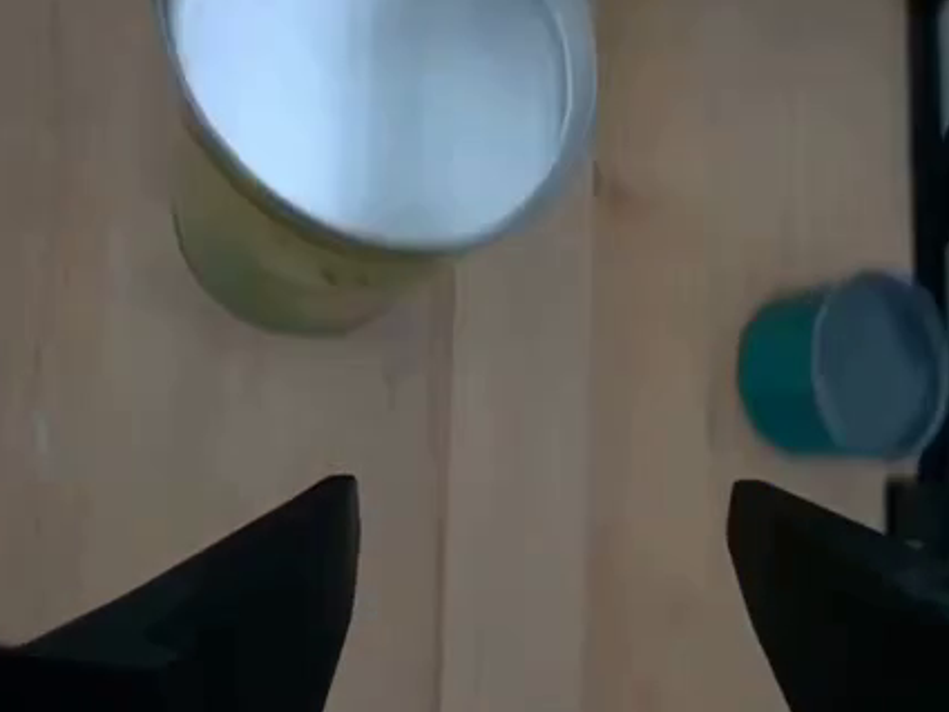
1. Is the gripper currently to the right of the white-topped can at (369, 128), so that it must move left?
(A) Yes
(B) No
A
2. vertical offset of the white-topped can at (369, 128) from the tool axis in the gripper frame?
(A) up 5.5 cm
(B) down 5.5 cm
A
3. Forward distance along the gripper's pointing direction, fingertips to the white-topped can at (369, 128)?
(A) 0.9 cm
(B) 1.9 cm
B
